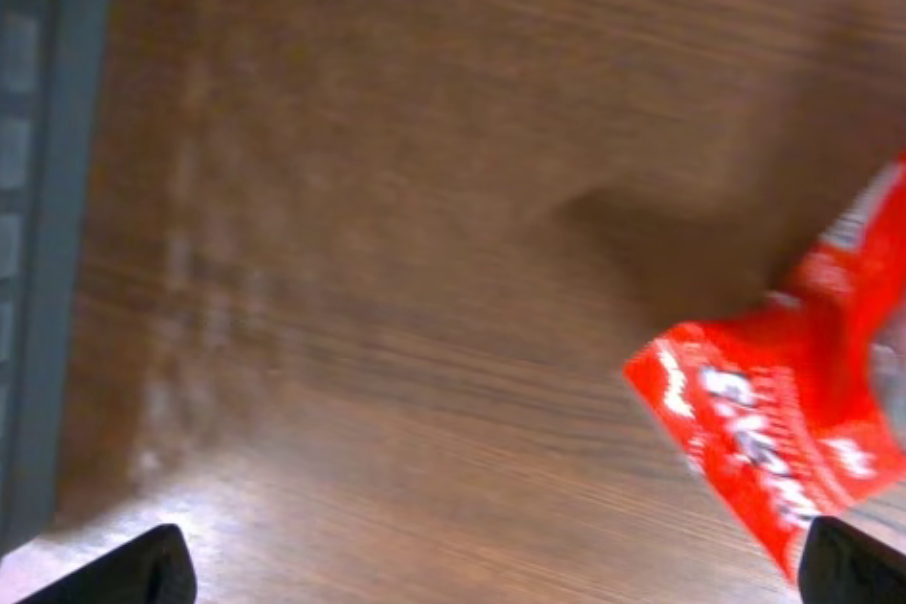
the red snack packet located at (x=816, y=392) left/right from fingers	right: 4.0 in
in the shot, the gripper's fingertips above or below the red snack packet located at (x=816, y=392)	below
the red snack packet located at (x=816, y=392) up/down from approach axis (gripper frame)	down: 1.2 in
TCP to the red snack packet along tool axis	3.9 in
